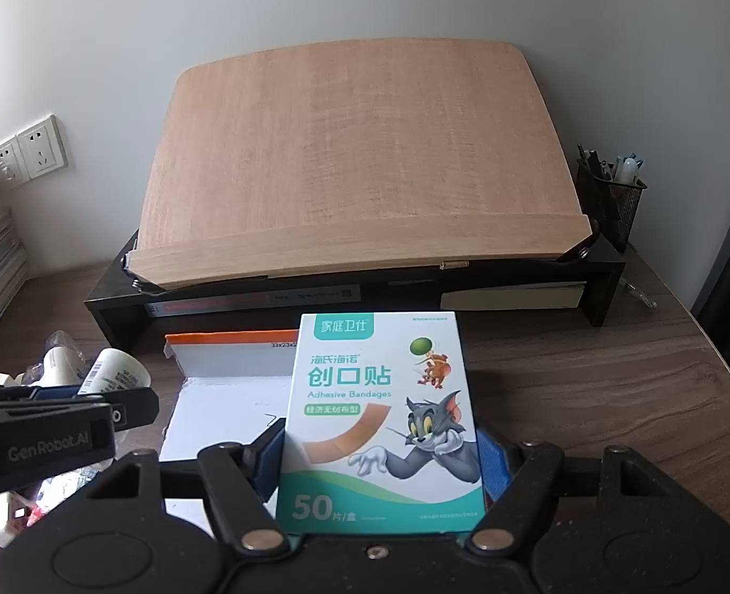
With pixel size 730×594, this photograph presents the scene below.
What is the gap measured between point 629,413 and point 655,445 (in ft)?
0.121

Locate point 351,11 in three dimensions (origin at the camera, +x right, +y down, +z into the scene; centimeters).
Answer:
(-1.7, -30.9, 34.5)

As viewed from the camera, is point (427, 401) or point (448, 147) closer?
point (427, 401)

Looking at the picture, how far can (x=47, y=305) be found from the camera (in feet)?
1.433

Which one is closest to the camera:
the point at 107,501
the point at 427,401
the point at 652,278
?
the point at 107,501

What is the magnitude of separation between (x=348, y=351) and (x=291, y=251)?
15.1 cm

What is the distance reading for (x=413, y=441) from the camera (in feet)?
0.380

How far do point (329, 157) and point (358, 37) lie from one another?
173 mm

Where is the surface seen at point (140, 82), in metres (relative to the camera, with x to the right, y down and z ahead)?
(-0.271, -0.266, 0.371)

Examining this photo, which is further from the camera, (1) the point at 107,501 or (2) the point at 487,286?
(2) the point at 487,286

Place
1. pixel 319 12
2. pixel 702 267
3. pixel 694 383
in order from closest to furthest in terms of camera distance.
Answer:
1. pixel 694 383
2. pixel 319 12
3. pixel 702 267

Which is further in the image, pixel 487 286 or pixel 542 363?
pixel 487 286

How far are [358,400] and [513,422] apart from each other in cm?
18.3

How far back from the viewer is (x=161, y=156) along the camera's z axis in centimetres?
33.2

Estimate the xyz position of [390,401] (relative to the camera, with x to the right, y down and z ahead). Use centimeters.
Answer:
(0.8, 3.4, 12.7)

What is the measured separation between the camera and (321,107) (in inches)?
13.16

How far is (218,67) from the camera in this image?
0.363m

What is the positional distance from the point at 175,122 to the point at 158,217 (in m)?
0.114

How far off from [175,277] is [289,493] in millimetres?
223

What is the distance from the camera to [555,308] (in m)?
0.354

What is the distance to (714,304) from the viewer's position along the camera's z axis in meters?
0.530

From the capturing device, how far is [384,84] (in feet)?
1.115

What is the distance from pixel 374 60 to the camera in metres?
0.351
